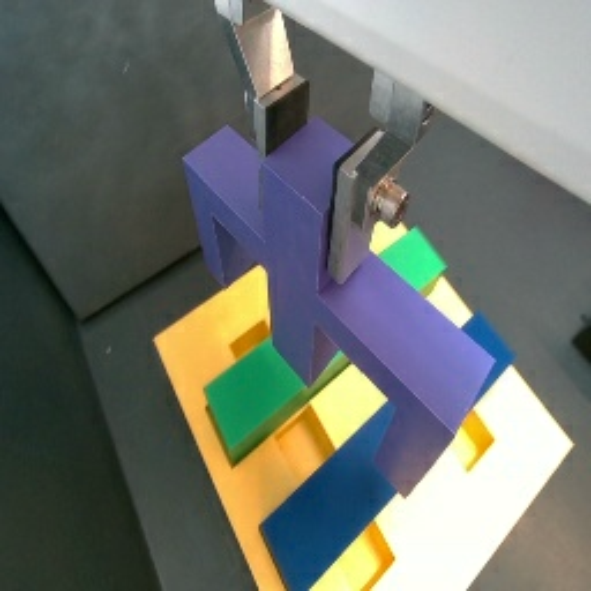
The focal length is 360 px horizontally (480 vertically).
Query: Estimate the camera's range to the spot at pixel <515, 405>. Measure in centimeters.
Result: Approximately 27.5 centimeters.
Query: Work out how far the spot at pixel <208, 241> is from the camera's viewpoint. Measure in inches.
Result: The spot at pixel <208, 241> sits about 8.6 inches away.
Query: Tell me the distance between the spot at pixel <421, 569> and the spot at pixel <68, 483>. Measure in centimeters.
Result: roughly 23.1 centimeters
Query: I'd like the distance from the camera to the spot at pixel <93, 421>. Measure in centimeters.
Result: Roughly 29.1 centimeters.
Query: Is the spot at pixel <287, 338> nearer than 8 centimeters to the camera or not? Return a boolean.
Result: False
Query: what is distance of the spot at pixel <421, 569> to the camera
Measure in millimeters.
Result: Looks like 229 millimeters.
